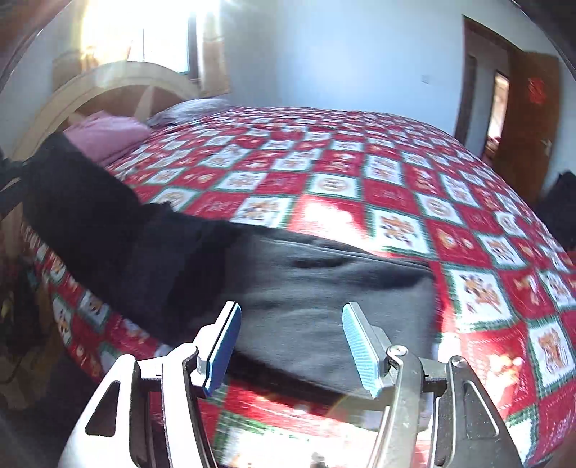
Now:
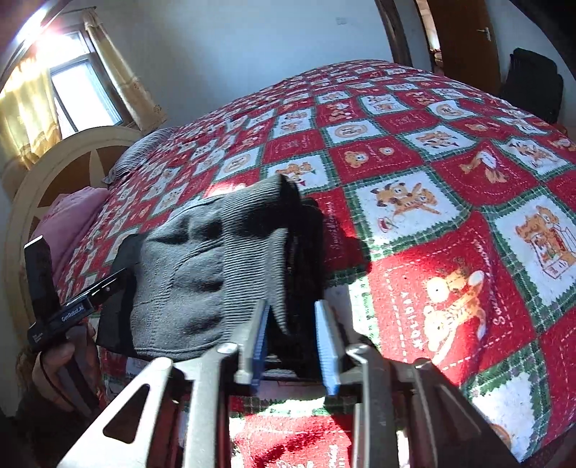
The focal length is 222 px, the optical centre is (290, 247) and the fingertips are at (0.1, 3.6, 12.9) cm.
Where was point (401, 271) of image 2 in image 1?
[478, 345]
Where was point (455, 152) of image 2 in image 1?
[512, 267]
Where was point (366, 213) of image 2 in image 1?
[458, 293]
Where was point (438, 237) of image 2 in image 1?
[499, 329]
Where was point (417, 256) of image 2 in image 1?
[487, 338]
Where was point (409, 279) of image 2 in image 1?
[481, 351]
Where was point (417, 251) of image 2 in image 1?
[487, 334]
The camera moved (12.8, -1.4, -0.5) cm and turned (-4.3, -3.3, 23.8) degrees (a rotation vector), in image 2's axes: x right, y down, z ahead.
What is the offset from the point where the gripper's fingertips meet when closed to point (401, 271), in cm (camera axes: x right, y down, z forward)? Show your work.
Match in image 1: (478, 345)
Lens distortion: too large to triangulate
Depth by eye ≈ 12.9 cm
Right of the camera ≈ 7.2 cm
Down from the camera ≈ 1.6 cm
From the fingertips = (right, down, depth) - fingertips = (7.2, 1.6, 12.9) - (0.1, 3.6, 12.9) = (7.1, -2.0, 0.0) cm
Between the fingers? no
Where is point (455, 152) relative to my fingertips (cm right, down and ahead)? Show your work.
Match in image 1: (512, 267)
Lens distortion: too large to triangulate
Depth by eye ≈ 17.5 cm
Right of the camera ≈ 18.0 cm
Down from the camera ≈ -10.4 cm
From the fingertips = (right, down, depth) - fingertips = (18.0, -10.4, 17.5) - (0.1, 3.6, 12.9) = (17.9, -14.0, 4.6) cm
Between the fingers? no
